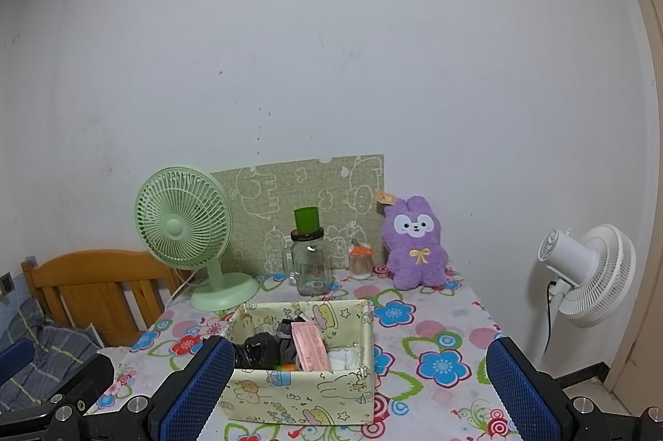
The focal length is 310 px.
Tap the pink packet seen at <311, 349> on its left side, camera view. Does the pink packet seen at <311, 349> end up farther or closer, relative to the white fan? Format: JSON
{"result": "closer"}

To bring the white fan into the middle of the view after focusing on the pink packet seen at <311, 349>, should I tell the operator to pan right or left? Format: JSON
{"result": "right"}

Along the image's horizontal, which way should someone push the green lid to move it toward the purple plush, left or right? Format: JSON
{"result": "right"}

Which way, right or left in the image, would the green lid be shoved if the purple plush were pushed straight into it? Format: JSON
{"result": "left"}

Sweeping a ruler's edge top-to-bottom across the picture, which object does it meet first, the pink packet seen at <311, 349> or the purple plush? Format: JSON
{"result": "the purple plush"}

